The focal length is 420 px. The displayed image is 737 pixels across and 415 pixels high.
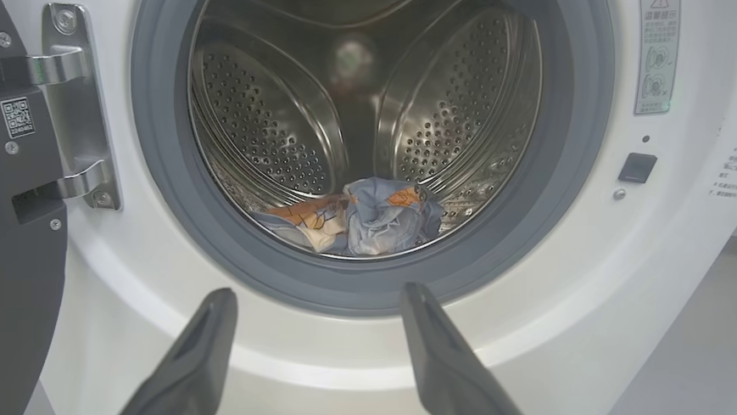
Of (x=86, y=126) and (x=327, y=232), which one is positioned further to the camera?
(x=327, y=232)

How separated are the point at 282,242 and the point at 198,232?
0.09m

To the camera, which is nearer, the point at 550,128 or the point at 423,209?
the point at 550,128

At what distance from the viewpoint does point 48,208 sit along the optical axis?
0.23 metres

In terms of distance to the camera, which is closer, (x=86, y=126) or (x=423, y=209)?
(x=86, y=126)

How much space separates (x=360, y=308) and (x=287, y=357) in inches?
3.40

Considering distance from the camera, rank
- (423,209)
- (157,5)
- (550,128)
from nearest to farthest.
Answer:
1. (157,5)
2. (550,128)
3. (423,209)

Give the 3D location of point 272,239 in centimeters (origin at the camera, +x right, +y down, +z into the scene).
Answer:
(-8.7, 3.0, 37.1)

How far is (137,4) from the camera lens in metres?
0.22

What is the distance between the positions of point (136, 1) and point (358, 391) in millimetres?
352

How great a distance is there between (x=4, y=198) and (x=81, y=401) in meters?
0.28

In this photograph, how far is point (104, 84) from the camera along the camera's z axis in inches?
9.42

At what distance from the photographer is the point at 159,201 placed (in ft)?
0.93

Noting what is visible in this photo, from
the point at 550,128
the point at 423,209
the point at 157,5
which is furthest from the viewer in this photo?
the point at 423,209

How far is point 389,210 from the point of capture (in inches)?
16.75

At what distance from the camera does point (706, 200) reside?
0.31 metres

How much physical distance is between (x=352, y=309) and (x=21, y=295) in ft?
0.78

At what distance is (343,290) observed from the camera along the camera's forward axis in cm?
36.0

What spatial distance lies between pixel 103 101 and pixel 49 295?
0.13 m

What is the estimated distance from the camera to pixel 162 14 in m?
0.23

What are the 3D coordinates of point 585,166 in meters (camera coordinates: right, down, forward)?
(0.152, -0.028, 0.304)

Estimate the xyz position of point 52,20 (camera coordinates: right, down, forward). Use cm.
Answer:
(-17.8, -10.6, 21.5)

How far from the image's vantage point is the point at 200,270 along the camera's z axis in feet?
1.05
